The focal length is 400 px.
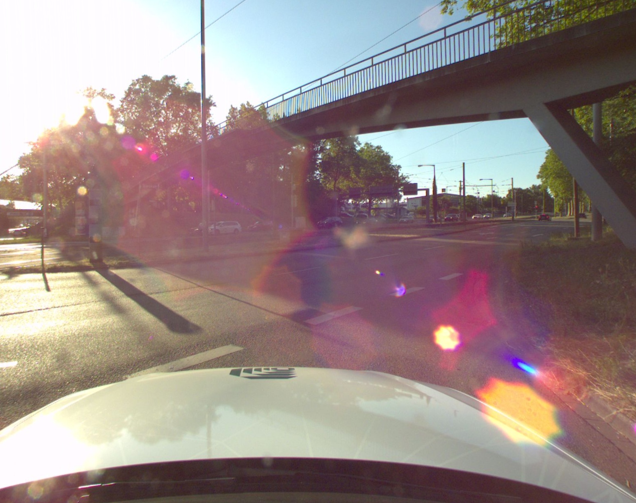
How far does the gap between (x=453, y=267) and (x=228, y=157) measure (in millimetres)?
19735

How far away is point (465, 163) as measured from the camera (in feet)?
177

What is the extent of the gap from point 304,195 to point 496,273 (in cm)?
6932

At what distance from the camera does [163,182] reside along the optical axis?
3917 centimetres

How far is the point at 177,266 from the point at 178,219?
4529cm

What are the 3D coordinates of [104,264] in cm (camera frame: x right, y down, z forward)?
(-681, 45, 1182)

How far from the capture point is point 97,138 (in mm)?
49822

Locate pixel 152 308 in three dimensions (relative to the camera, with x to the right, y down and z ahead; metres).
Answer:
(-2.91, 0.98, 6.66)

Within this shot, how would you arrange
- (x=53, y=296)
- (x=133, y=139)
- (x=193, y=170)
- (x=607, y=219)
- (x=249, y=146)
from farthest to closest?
(x=133, y=139), (x=193, y=170), (x=249, y=146), (x=607, y=219), (x=53, y=296)

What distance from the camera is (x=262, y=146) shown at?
23.8 meters

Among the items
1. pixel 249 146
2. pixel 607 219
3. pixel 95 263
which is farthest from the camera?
pixel 249 146

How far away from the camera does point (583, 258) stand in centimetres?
953

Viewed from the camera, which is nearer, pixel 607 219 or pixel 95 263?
pixel 607 219

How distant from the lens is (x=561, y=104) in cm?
1225

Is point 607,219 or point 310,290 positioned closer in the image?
point 310,290

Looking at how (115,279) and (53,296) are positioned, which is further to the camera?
(115,279)

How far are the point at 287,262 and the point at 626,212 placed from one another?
9.02 metres

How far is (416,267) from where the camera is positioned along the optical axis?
520 inches

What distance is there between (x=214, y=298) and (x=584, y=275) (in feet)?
21.7

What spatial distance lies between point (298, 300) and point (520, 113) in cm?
1008

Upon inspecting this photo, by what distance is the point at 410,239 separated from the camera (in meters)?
27.6

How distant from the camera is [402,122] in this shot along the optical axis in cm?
1557

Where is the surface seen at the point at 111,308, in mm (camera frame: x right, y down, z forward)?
(-3554, 986, 6447)
